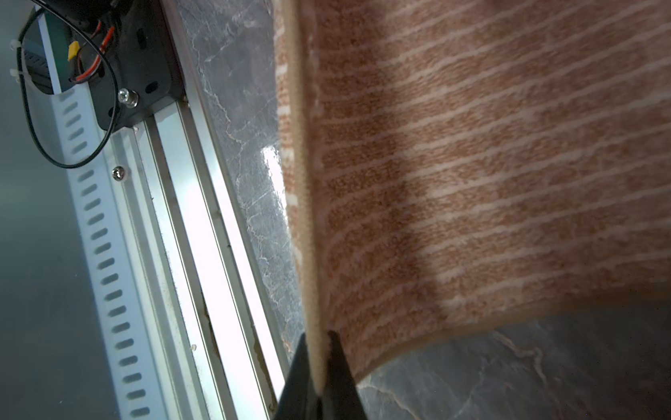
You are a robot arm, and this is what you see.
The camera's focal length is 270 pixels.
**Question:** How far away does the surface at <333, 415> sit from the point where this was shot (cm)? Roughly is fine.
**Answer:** Somewhere near 7 cm.

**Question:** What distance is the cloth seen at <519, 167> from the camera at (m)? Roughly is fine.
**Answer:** Approximately 0.14 m.

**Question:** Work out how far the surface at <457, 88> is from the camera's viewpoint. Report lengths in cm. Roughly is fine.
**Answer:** It's roughly 14 cm from the lens.

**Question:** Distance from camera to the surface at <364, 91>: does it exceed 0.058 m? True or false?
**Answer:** true

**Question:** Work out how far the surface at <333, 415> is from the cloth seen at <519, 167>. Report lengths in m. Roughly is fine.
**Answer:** roughly 0.13 m

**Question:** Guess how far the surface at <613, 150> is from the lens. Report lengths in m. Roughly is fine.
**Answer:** The depth is 0.13 m.

